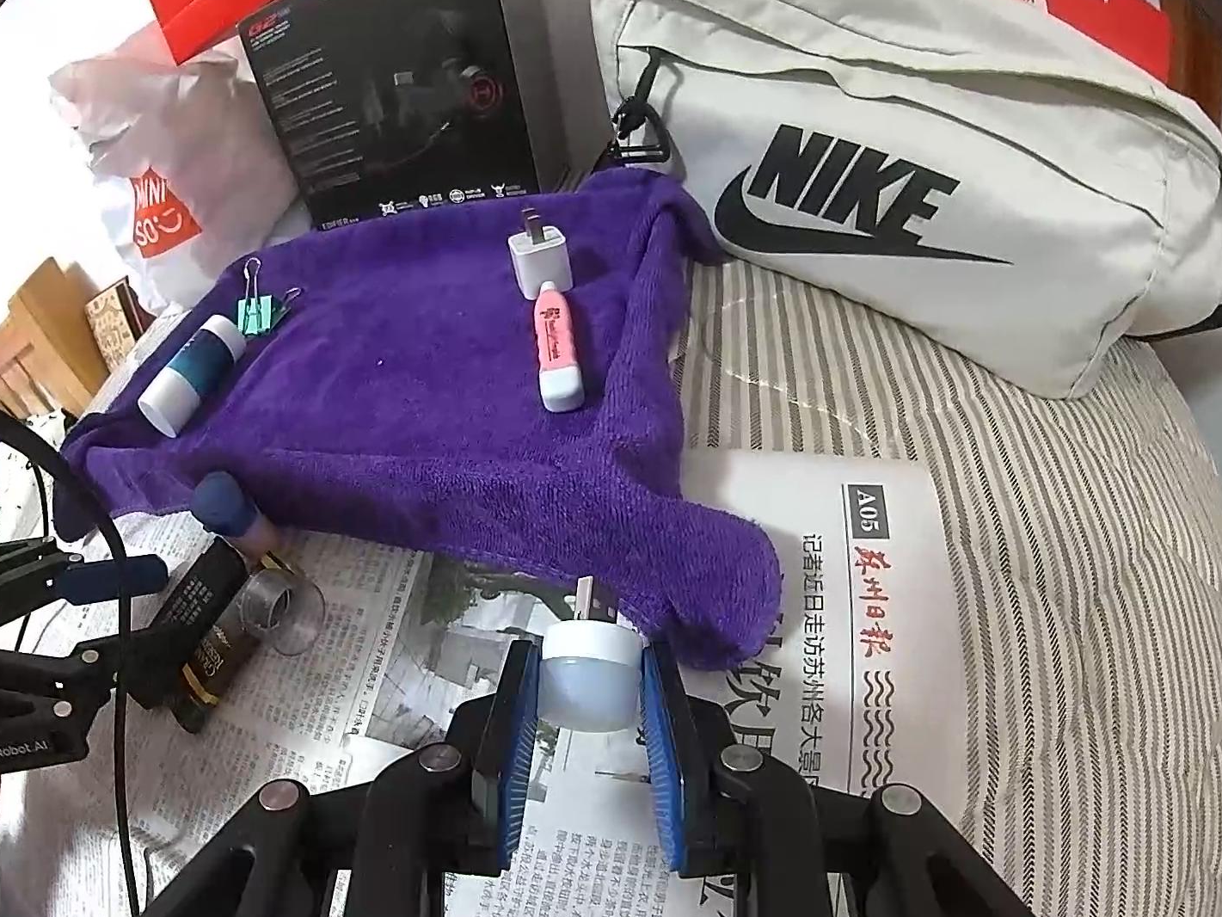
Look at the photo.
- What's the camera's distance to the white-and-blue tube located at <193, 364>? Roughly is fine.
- 24 centimetres
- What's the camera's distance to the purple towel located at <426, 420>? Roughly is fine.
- 21 centimetres
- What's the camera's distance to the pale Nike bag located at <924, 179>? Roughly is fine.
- 15 centimetres
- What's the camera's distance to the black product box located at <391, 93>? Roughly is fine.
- 26 centimetres
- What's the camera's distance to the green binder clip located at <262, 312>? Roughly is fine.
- 28 centimetres
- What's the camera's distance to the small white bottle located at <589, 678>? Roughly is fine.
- 11 centimetres
